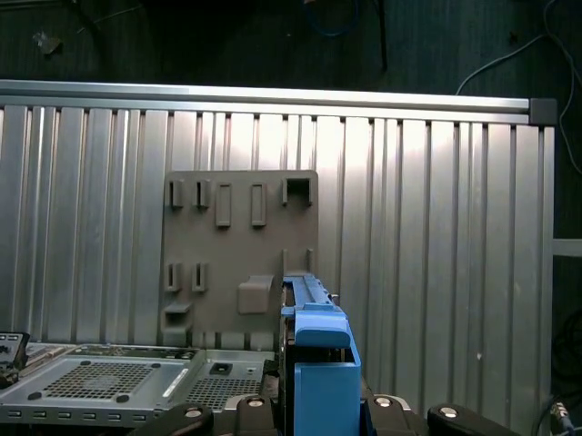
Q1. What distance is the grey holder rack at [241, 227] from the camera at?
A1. Estimated at 48.4 cm.

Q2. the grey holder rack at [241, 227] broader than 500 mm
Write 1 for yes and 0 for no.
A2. 0

